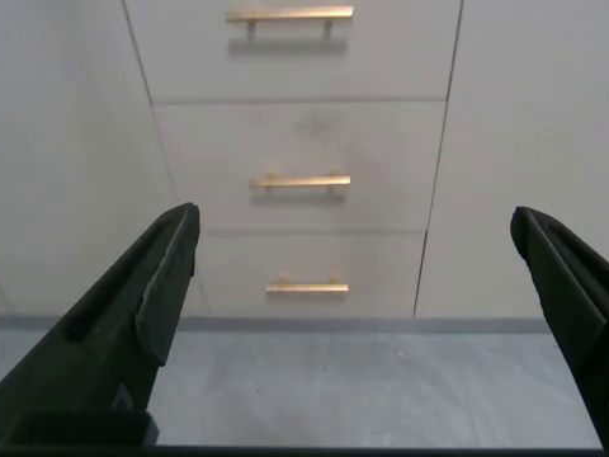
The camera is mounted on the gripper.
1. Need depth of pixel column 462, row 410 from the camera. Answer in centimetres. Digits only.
77.6
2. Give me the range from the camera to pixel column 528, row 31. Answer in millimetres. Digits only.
485
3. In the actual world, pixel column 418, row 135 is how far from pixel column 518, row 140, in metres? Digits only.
0.146
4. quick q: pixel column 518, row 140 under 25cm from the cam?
No
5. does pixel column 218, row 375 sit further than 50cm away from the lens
Yes
